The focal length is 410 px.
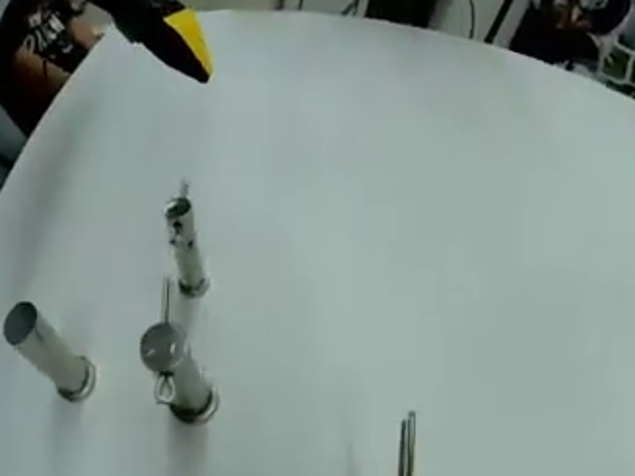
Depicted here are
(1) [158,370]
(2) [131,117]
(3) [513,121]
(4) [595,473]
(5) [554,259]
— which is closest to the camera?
(1) [158,370]

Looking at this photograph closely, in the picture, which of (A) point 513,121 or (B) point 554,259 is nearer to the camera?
(B) point 554,259

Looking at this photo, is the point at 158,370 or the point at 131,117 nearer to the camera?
the point at 158,370

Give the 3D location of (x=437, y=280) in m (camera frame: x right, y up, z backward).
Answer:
(0.076, -0.026, -0.254)

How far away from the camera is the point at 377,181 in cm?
30.4

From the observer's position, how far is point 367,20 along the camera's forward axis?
1.709ft

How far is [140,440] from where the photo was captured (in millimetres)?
173

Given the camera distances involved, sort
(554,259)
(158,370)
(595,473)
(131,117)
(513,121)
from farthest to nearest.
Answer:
(513,121), (131,117), (554,259), (595,473), (158,370)

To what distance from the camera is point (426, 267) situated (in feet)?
0.85

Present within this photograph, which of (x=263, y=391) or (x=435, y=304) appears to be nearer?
(x=263, y=391)

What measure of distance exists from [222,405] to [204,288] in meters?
0.07

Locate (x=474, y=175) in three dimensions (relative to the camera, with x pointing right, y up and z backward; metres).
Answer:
(0.130, 0.056, -0.330)

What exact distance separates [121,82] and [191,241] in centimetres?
27.4

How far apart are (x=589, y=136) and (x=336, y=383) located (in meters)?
0.45

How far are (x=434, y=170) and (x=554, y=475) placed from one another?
242 millimetres

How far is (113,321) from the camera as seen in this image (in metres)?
0.21

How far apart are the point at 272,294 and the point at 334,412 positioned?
2.99 inches

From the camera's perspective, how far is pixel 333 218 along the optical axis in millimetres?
276

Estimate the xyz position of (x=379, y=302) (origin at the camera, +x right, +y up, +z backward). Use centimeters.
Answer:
(3.6, -3.7, -23.9)

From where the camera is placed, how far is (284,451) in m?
0.18

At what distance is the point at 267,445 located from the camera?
0.18 metres

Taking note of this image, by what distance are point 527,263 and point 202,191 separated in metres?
0.24

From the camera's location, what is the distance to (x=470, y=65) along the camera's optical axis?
1.573ft
